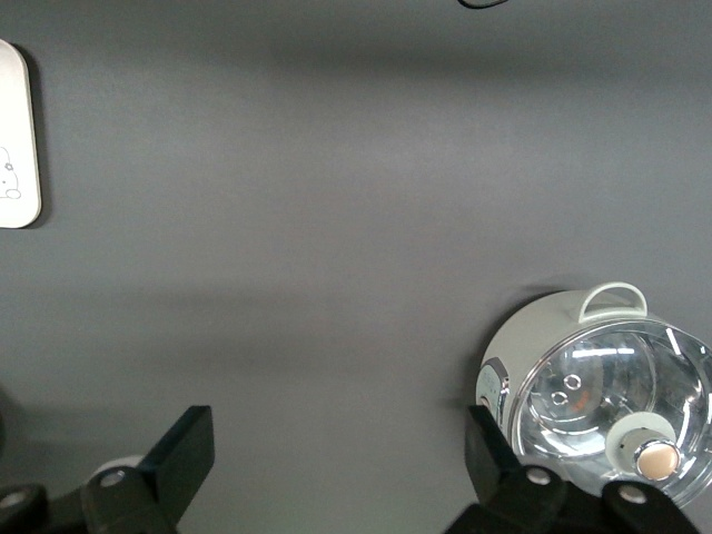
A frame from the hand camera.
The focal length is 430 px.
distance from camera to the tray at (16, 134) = 0.516m
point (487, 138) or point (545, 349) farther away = Point (487, 138)
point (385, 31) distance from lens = 0.491m
